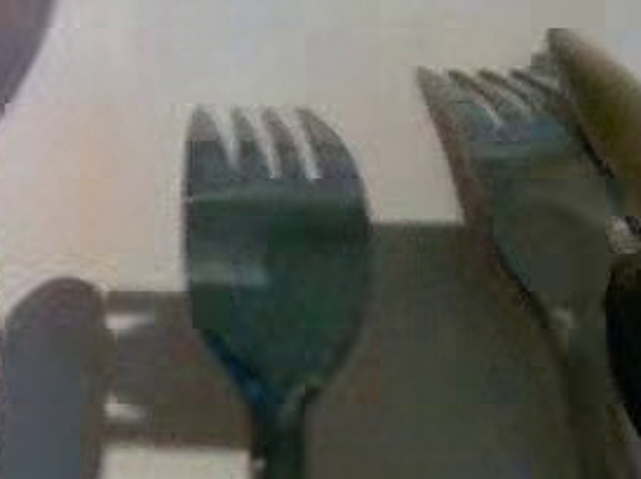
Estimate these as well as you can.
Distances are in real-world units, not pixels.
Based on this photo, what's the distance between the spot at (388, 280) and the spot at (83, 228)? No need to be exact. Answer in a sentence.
The real-world distance between the spot at (388, 280) and the spot at (83, 228) is approximately 5cm.
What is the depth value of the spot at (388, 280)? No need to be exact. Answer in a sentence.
Looking through the camera, the spot at (388, 280) is about 14cm away.
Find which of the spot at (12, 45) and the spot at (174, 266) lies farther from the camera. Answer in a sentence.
When the spot at (12, 45) and the spot at (174, 266) are compared by camera distance, the farther is the spot at (12, 45).
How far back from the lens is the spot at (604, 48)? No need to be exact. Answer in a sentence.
In this image, the depth of the spot at (604, 48) is roughly 18cm.
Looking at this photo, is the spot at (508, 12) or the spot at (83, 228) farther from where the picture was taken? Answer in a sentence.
Between the spot at (508, 12) and the spot at (83, 228), the one lying at greater depth is the spot at (508, 12).
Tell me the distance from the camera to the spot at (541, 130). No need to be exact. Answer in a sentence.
From the viewpoint of this photo, the spot at (541, 130) is 15cm away.
